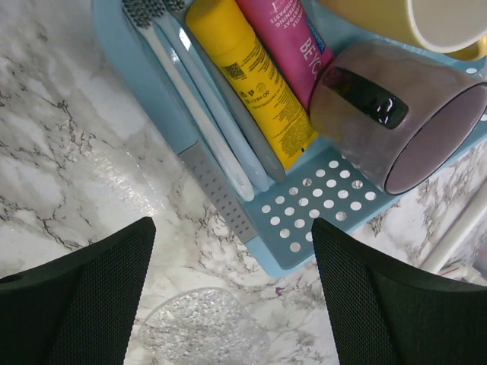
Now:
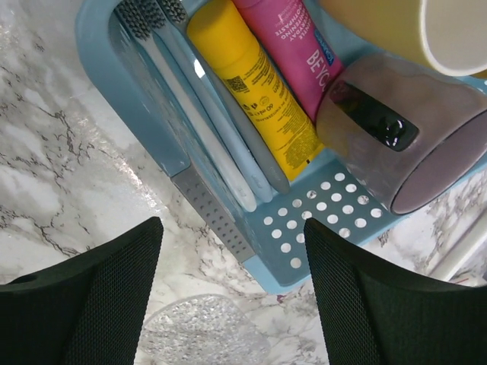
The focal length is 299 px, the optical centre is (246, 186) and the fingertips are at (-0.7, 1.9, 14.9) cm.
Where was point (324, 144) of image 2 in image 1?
[318, 131]
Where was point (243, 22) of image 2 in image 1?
[239, 10]
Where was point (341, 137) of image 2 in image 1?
[334, 122]
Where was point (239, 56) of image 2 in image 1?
[236, 43]
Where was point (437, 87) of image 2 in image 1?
[422, 69]
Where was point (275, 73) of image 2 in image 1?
[270, 61]
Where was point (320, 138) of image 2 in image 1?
[314, 125]
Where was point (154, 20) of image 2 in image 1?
[154, 9]
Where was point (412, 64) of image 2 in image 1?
[399, 48]
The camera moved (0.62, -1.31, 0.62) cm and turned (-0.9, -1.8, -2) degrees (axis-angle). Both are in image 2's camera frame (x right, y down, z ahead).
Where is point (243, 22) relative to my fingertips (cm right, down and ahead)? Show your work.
Match in image 1: (239, 10)
Lens distortion: small
With the camera's turn undone = (239, 10) rotated by (0.9, 1.8, 2) degrees = (255, 4)
Shift in y = 4 - 22 = -18 px
Pixels from centre = 4 - 186 = -182 px
Depth = (focal length * move down - pixels from centre * move ahead) / shift = (299 * (-1.31) - (-182) * 0.62) / (-18) = (-391.69 - (-112.84)) / (-18) = -278.85 / (-18) = 15.5 cm
Right of the camera = (x - centre x) * depth / focal length = (243 - 246) * 15.5 / 299 = -0.2 cm
Down from the camera = (y - centre y) * depth / focal length = (22 - 186) * 15.5 / 299 = -8.5 cm
Offset = (right, down, depth) - fingertips = (-0.2, -8.5, 15.5) - (-0.7, 1.9, 14.9) = (0.5, -10.4, 0.6) cm
Would closing now pinch that exact spot? no
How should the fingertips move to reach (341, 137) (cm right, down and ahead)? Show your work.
Match in image 1: (334, 122)
Lens distortion: small
With the camera's turn undone = (334, 122) rotated by (0.9, 1.8, 2) degrees = (347, 120)
Shift in y = 120 - 137 = -17 px
Pixels from centre = 120 - 186 = -66 px
Depth = (focal length * move down - pixels from centre * move ahead) / shift = (299 * (-1.31) - (-66) * 0.62) / (-17) = (-391.69 - (-40.92)) / (-17) = -350.77 / (-17) = 20.6 cm
Right of the camera = (x - centre x) * depth / focal length = (341 - 246) * 20.6 / 299 = 6.5 cm
Down from the camera = (y - centre y) * depth / focal length = (137 - 186) * 20.6 / 299 = -3.4 cm
Offset = (right, down, depth) - fingertips = (6.5, -3.4, 20.6) - (-0.7, 1.9, 14.9) = (7.2, -5.3, 5.7) cm
Would closing now pinch that exact spot? no
